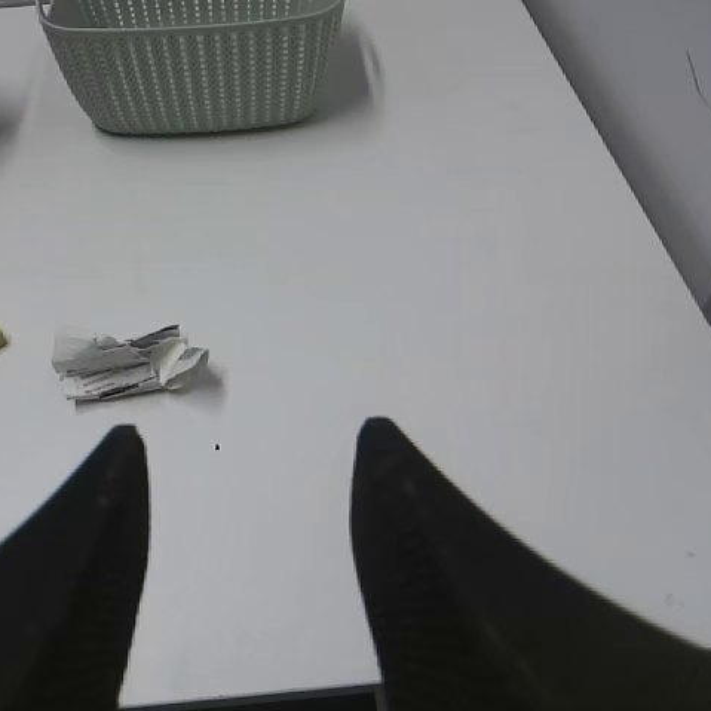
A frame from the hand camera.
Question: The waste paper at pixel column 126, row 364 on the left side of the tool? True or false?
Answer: True

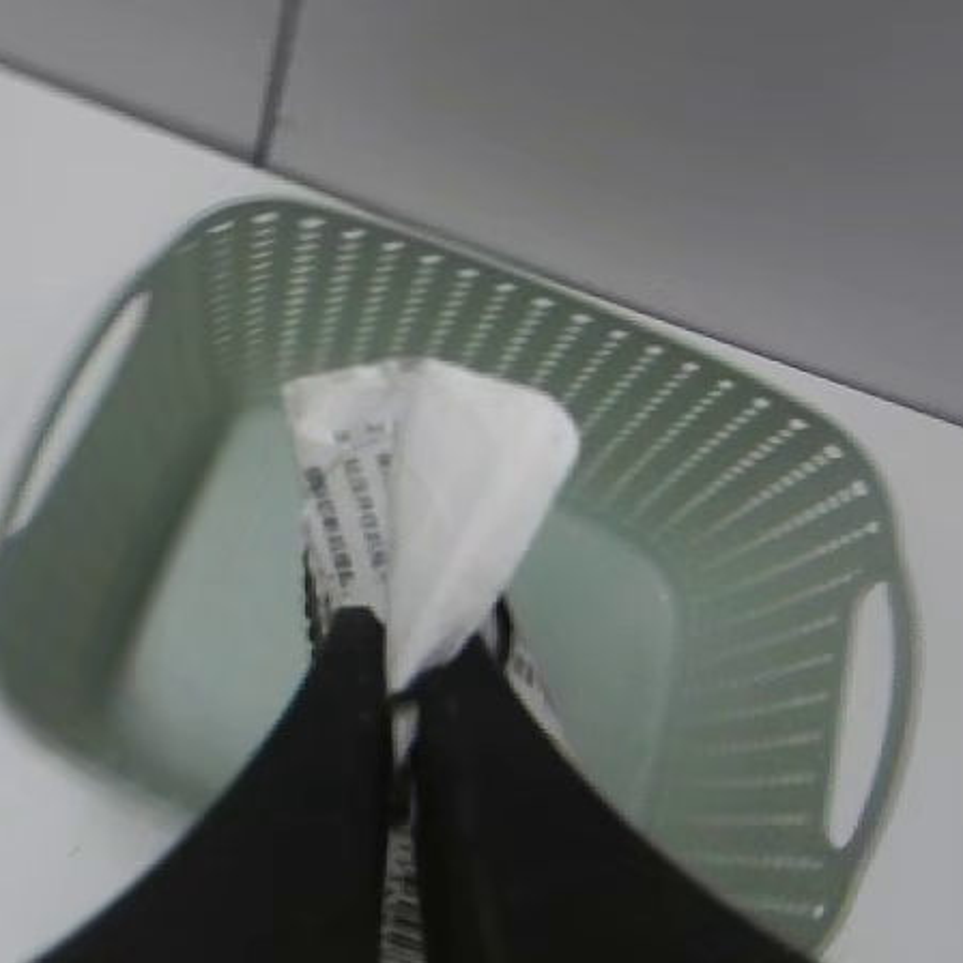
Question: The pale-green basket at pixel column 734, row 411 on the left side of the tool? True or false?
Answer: False

